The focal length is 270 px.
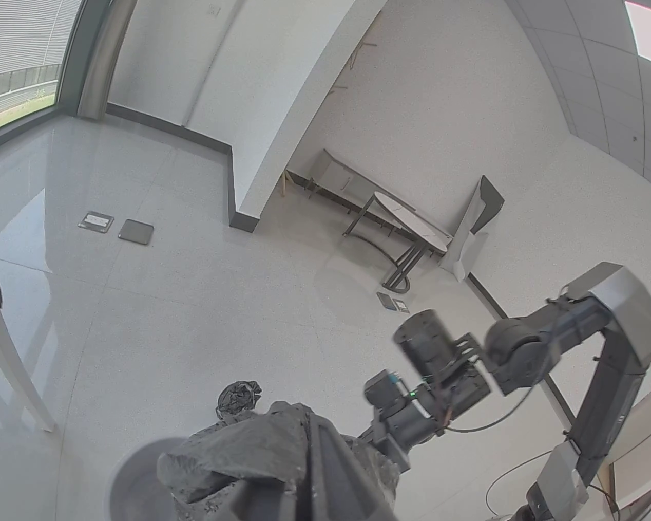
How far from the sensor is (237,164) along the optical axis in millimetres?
1646

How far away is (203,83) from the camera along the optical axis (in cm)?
175.3

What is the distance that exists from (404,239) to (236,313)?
266.0cm

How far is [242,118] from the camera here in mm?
2023

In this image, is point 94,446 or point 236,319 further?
point 236,319

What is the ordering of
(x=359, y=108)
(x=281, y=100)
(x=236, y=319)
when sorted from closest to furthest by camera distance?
(x=236, y=319), (x=281, y=100), (x=359, y=108)

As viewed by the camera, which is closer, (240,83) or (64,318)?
(64,318)

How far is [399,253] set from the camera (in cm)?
268.4

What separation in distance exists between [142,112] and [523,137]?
169.16 inches

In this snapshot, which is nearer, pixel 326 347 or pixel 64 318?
pixel 64 318

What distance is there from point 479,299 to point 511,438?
101.11 inches

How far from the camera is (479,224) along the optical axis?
334.8cm

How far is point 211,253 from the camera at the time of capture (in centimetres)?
106.7

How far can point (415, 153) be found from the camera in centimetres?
270.4

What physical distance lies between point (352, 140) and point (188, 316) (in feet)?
7.333

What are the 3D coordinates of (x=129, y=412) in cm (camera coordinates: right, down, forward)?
(-44.9, 35.0, 45.2)

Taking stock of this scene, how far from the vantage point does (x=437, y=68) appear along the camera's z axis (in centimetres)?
218.8

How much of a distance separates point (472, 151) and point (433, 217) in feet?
3.054

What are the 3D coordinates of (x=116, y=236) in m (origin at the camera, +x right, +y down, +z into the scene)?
(-0.776, -0.105, 0.814)

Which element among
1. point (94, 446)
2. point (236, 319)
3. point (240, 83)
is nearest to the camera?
point (94, 446)

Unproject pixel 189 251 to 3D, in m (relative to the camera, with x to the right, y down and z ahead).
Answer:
(-0.552, -0.042, 0.993)

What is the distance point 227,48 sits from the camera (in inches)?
64.82

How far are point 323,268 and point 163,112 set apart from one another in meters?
1.820
